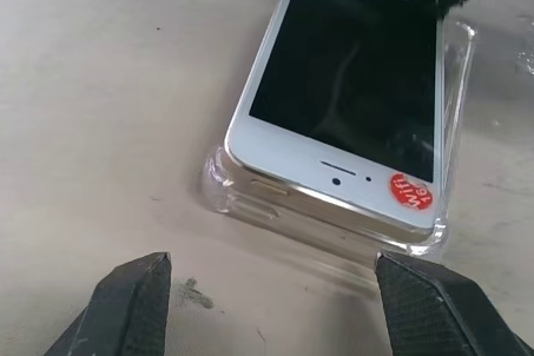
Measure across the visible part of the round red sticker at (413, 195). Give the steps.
Real size ≈ 1.1 cm
Edge pixels: (390, 183), (430, 204)
Size in pixels = √((430 - 390)² + (204 - 183)²) = 45 px
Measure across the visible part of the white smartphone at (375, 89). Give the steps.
Real size ≈ 5.5 cm
Edge pixels: (259, 48), (442, 113)
Size in pixels = √((442 - 259)² + (113 - 48)²) = 194 px
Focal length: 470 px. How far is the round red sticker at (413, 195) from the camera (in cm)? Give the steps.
Distance = focal length × real size / size in pixels = 470 × 1.1 / 45 = 11.5 cm
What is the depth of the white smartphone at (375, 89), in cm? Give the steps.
Distance = focal length × real size / size in pixels = 470 × 5.5 / 194 = 13.3 cm
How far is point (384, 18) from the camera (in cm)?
14.9
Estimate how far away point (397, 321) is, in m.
0.098
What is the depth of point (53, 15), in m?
0.152
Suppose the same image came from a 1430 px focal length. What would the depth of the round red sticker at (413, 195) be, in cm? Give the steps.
Distance = focal length × real size / size in pixels = 1430 × 1.1 / 45 = 35.0 cm
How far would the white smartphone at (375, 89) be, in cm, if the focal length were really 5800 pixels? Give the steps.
Distance = focal length × real size / size in pixels = 5800 × 5.5 / 194 = 164.4 cm
